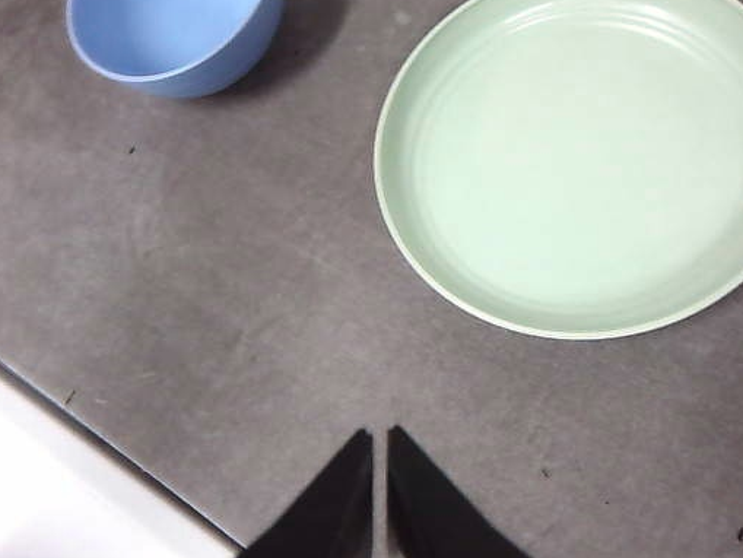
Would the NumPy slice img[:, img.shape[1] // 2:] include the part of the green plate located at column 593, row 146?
yes
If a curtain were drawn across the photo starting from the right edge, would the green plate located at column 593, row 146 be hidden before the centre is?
yes
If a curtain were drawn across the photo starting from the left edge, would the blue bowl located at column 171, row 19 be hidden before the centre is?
yes
